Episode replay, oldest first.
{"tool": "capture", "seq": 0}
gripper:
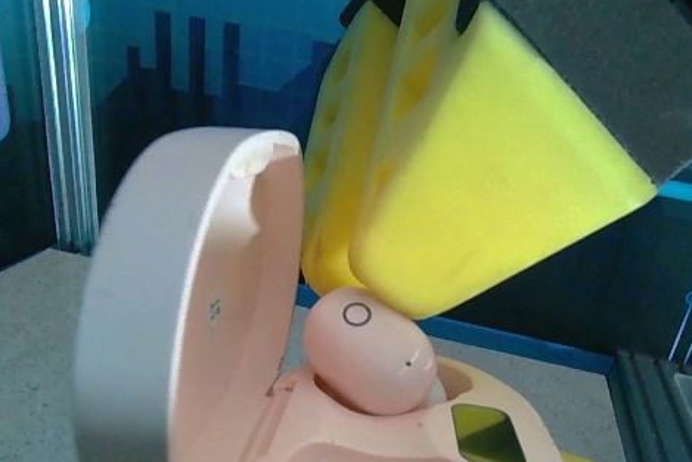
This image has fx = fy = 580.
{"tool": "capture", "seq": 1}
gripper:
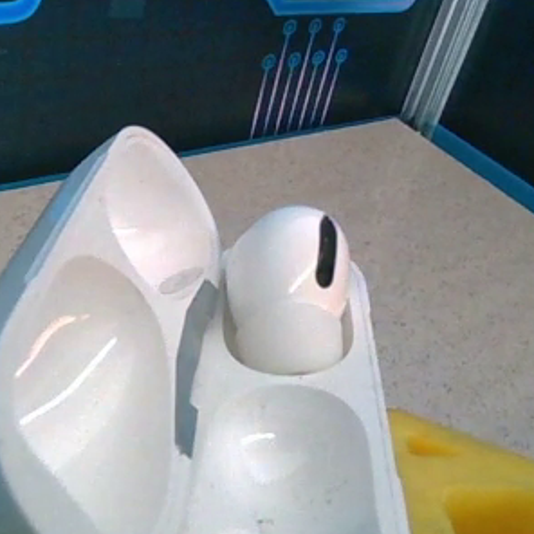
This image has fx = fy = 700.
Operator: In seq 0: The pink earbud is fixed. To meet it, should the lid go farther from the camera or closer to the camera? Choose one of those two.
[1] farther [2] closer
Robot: [1] farther
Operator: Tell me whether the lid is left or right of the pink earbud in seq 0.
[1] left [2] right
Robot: [1] left
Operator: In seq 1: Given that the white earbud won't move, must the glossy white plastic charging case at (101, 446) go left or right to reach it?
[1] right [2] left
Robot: [1] right
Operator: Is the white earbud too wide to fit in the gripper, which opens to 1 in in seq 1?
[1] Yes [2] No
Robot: [2] No
